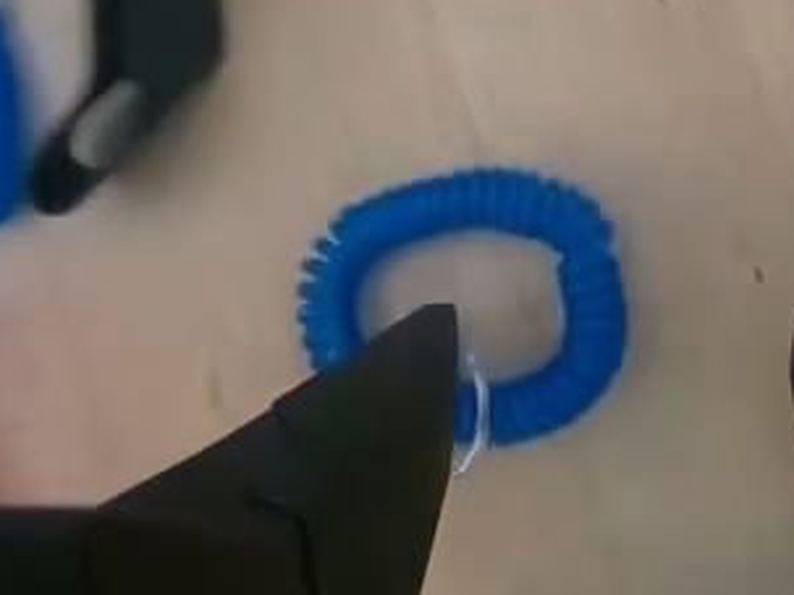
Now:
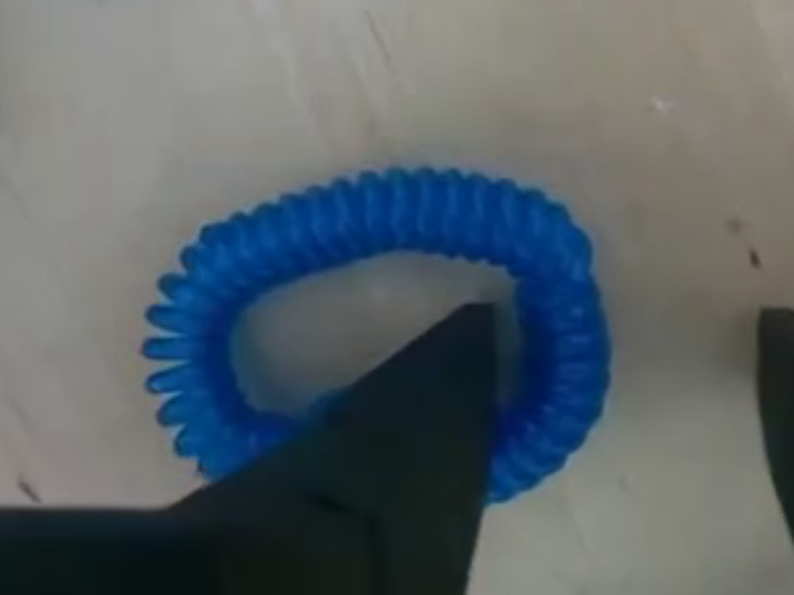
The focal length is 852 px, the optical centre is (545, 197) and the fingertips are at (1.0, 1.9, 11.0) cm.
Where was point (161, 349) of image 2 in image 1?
[310, 291]
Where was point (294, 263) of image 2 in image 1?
[406, 232]
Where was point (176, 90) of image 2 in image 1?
[351, 113]
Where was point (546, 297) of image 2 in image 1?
[574, 268]
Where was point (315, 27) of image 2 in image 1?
[446, 75]
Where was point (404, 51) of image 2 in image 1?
[504, 93]
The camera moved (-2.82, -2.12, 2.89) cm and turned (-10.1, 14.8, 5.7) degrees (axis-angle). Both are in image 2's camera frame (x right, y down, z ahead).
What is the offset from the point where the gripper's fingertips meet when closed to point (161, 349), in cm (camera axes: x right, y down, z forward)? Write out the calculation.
Match in image 1: (310, 291)
Lens distortion: small
Without the rotation = (310, 291) rotated by (10.1, -14.8, -5.7) degrees = (56, 179)
Parallax in y = 179 − 349 = -170 px
Pixels from centre = 179 − 197 = -18 px
Depth = (focal length × move down − pixels from centre × move ahead) ÷ parallax = (852 × (-2.12) − (-18) × 2.89) ÷ (-170) = (-1806.24 − (-52.02)) ÷ (-170) = -1754.22 ÷ (-170) = 10.3 cm
Right of the camera = (x − centre x) × depth ÷ focal length = (161 − 545) × 10.3 ÷ 852 = -4.6 cm
Down from the camera = (y − centre y) × depth ÷ focal length = (349 − 197) × 10.3 ÷ 852 = 1.8 cm
Offset = (right, down, depth) − fingertips = (-4.6, 1.8, 10.3) − (1.0, 1.9, 11.0) = (-5.6, -0.1, -0.7) cm
Between the fingers? no
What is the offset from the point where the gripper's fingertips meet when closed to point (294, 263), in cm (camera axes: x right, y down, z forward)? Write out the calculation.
Match in image 1: (406, 232)
Lens distortion: small
Without the rotation = (406, 232) rotated by (10.1, -14.8, -5.7) degrees = (159, 104)
Parallax in y = 104 − 263 = -159 px
Pixels from centre = 104 − 197 = -93 px
Depth = (focal length × move down − pixels from centre × move ahead) ÷ parallax = (852 × (-2.12) − (-93) × 2.89) ÷ (-159) = (-1806.24 − (-268.77)) ÷ (-159) = -1537.47 ÷ (-159) = 9.7 cm
Right of the camera = (x − centre x) × depth ÷ focal length = (294 − 545) × 9.7 ÷ 852 = -2.9 cm
Down from the camera = (y − centre y) × depth ÷ focal length = (263 − 197) × 9.7 ÷ 852 = 0.8 cm
Offset = (right, down, depth) − fingertips = (-2.9, 0.8, 9.7) − (1.0, 1.9, 11.0) = (-3.9, -1.1, -1.3) cm
Between the fingers? maybe
